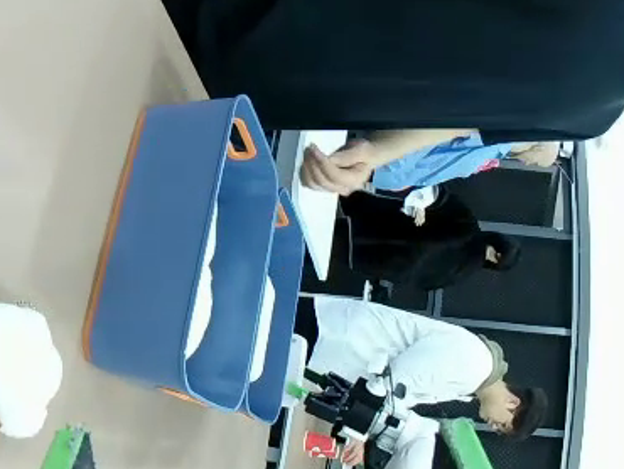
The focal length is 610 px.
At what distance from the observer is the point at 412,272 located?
10.782 ft

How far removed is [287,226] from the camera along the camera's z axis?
2.884ft

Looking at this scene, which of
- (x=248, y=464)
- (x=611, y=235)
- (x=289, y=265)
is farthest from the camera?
(x=611, y=235)

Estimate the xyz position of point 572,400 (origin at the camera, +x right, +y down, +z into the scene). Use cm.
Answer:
(187.6, 115.1, 398.7)

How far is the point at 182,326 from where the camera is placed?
0.458 metres

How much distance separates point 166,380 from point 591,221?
4293mm

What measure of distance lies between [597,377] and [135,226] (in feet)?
13.562

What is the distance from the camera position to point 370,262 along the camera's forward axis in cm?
338.4

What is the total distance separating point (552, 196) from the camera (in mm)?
4436

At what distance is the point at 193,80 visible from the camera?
67.8 cm

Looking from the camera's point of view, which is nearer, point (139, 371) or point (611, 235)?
point (139, 371)

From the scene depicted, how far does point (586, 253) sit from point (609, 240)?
0.209 m

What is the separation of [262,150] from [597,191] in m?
4.156

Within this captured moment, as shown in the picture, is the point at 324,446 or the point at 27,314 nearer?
the point at 27,314

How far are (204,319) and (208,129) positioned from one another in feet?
0.651

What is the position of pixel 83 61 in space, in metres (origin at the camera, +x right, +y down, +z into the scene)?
(-0.177, -0.138, 0.445)

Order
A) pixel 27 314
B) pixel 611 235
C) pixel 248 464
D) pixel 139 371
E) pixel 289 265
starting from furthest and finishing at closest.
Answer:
pixel 611 235 → pixel 248 464 → pixel 289 265 → pixel 139 371 → pixel 27 314

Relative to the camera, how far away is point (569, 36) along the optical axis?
647 millimetres

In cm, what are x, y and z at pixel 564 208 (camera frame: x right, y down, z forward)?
(191.5, -21.7, 438.1)

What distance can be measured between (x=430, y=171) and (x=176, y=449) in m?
1.835

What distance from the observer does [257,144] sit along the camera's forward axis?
0.652 metres

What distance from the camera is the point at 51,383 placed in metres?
0.374

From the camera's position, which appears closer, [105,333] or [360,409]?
[105,333]
